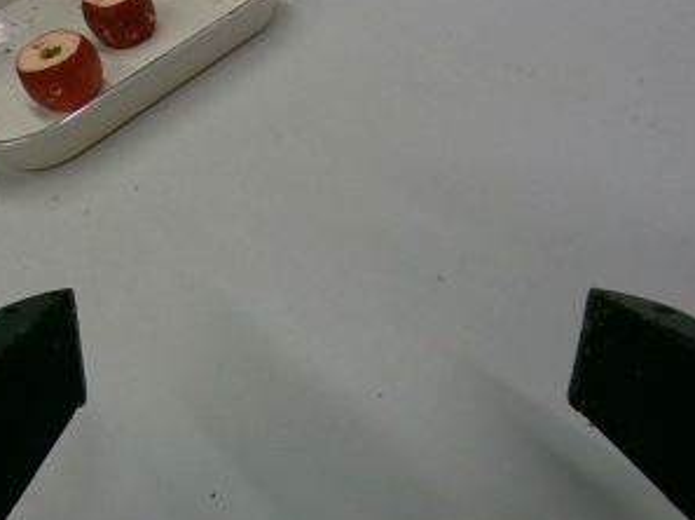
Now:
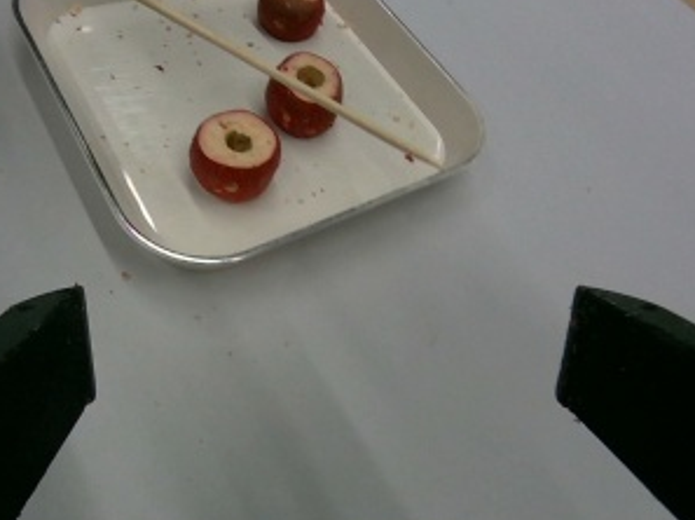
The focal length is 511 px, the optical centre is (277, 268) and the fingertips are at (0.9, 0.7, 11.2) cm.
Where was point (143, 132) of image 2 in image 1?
out of view
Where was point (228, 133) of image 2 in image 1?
[41, 51]
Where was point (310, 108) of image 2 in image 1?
[115, 11]
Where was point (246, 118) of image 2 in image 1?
[55, 34]
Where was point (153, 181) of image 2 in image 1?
[6, 120]
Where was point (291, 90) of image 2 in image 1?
[94, 3]
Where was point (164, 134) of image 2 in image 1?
[14, 90]
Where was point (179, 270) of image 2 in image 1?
[36, 172]
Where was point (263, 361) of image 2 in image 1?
[117, 207]
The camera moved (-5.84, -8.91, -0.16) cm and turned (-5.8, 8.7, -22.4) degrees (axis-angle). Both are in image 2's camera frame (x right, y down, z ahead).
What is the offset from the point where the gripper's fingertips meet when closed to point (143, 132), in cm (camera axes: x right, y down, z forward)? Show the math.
Match in image 1: out of view, so can't triangulate
Estimated depth ≈ 18.8 cm
Right of the camera = (x - centre x) × depth / focal length = (143 - 277) × 18.8 / 511 = -4.9 cm
Down from the camera = (y - centre y) × depth / focal length = (132 - 268) × 18.8 / 511 = -5.0 cm
Offset = (right, down, depth) - fingertips = (-4.9, -5.0, 18.8) - (0.9, 0.7, 11.2) = (-5.8, -5.7, 7.6) cm
Between the fingers? no
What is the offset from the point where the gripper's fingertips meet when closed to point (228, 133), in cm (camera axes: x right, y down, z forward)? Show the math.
Match in image 1: (41, 51)
Lens distortion: small
Without the rotation = (41, 51) rotated by (5.8, -8.7, 22.4) degrees = (53, -134)
Disparity in y = -134 - 133 = -267 px
Pixels from centre = -134 - 268 = -402 px
Depth = (focal length × move down - pixels from centre × move ahead) / disparity = (511 × (-8.91) - (-402) × (-0.16)) / (-267) = (-4553.01 - 64.32) / (-267) = -4617.33 / (-267) = 17.3 cm
Right of the camera = (x - centre x) × depth / focal length = (228 - 277) × 17.3 / 511 = -1.7 cm
Down from the camera = (y - centre y) × depth / focal length = (133 - 268) × 17.3 / 511 = -4.6 cm
Offset = (right, down, depth) - fingertips = (-1.7, -4.6, 17.3) - (0.9, 0.7, 11.2) = (-2.6, -5.3, 6.1) cm
Between the fingers? no
